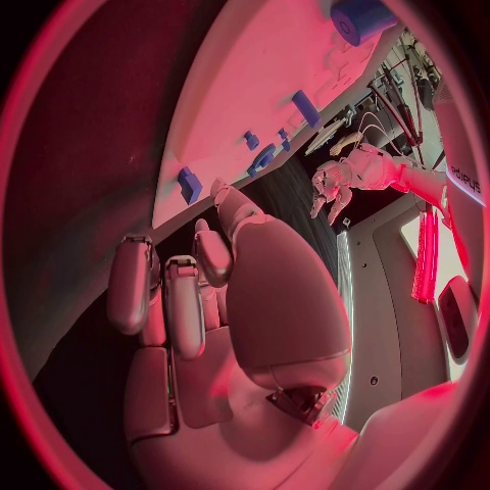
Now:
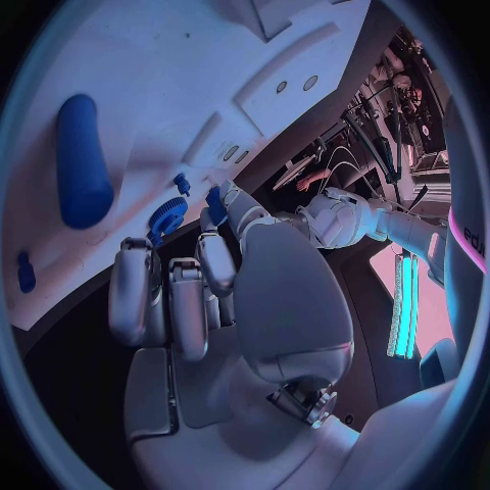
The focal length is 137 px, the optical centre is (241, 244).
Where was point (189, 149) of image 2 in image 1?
[292, 115]
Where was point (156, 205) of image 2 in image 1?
[264, 145]
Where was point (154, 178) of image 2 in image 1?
[276, 127]
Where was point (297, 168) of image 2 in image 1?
[329, 132]
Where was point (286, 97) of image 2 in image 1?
[334, 90]
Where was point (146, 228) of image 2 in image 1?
[251, 162]
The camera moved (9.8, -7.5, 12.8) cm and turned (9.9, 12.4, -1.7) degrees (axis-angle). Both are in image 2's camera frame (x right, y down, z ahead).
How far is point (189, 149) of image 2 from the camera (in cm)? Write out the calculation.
Match in image 1: (292, 115)
Lens distortion: too large to triangulate
Depth by eye ≈ 11.0 cm
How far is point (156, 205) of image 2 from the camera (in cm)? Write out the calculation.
Match in image 1: (264, 145)
Lens distortion: too large to triangulate
Depth by eye ≈ 14.7 cm
